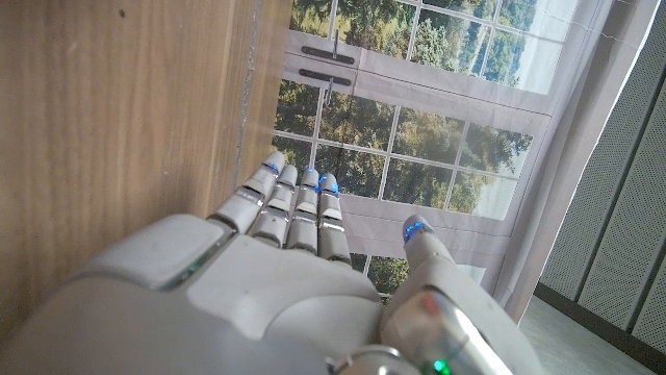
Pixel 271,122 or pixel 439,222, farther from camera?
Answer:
pixel 439,222
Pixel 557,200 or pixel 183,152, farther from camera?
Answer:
pixel 557,200
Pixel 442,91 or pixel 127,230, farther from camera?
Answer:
pixel 442,91
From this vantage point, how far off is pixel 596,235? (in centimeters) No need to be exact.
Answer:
111cm
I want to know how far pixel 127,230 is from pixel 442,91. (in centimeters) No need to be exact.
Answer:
66cm
